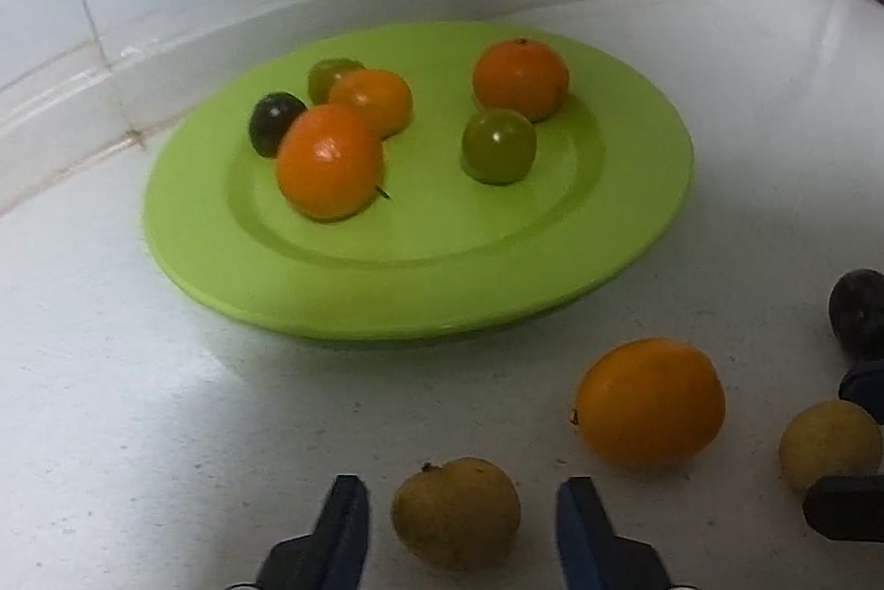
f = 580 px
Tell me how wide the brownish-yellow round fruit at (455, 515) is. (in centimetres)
2.7 cm.
